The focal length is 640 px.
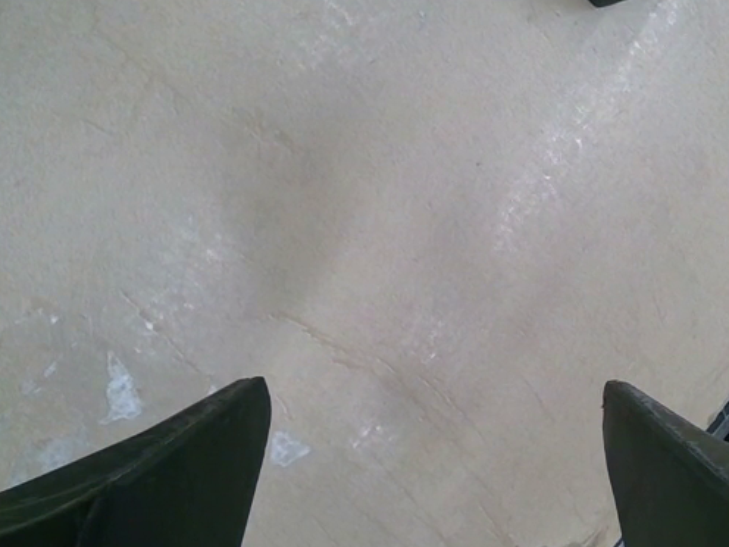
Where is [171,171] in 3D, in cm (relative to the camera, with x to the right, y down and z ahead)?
(-7.1, -3.8, 25.4)

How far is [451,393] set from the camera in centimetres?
28.8

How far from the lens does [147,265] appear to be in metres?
0.26

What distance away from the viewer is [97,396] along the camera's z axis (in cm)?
27.3

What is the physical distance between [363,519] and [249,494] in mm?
179

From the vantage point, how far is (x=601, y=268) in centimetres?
28.1

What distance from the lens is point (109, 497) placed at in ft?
0.29

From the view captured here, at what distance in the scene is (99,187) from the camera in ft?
0.83

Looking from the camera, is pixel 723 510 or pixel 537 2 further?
pixel 537 2

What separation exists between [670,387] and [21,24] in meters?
0.31

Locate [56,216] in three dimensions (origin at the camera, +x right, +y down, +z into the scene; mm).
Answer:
(-112, -21, 255)

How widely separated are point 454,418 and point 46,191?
0.19 m

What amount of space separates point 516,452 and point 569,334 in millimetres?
64

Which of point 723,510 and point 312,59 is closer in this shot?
point 723,510

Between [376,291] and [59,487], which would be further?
[376,291]

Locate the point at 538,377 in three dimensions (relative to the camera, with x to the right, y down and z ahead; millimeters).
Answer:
(83, 49, 291)

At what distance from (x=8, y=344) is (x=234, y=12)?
0.15 metres

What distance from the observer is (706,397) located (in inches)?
11.95

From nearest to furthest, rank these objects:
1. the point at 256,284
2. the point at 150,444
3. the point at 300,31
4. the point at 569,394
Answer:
the point at 150,444 → the point at 300,31 → the point at 256,284 → the point at 569,394

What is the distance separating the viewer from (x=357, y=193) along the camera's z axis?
262 mm

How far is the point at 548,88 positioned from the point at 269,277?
0.14m

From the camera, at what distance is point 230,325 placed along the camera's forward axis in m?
0.27

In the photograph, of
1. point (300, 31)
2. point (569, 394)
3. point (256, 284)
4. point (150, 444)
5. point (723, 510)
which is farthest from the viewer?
point (569, 394)
